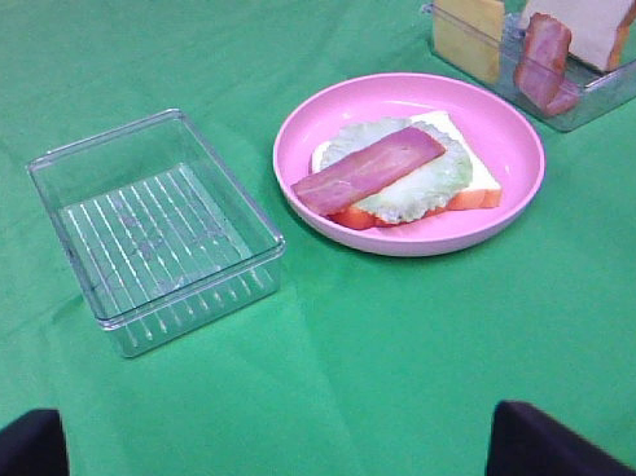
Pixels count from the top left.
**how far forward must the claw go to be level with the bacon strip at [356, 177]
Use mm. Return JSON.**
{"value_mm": 387}

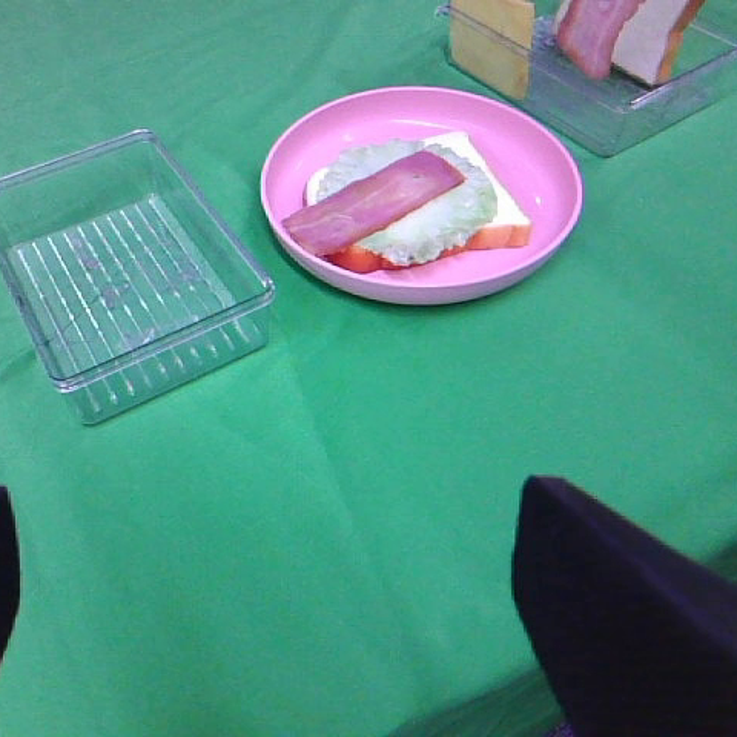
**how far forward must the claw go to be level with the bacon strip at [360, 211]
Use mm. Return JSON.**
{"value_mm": 387}

